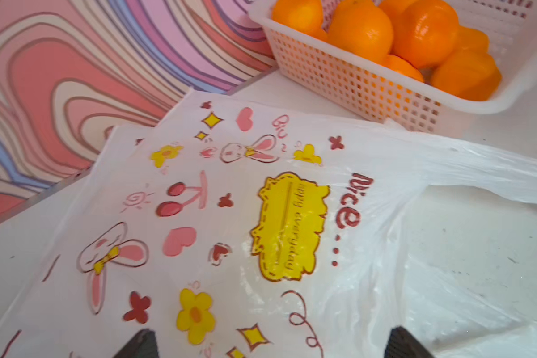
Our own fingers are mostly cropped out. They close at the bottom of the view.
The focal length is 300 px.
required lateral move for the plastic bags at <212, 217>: left
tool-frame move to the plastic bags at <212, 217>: left: 5.6 cm, down: 7.4 cm, forward: 17.9 cm
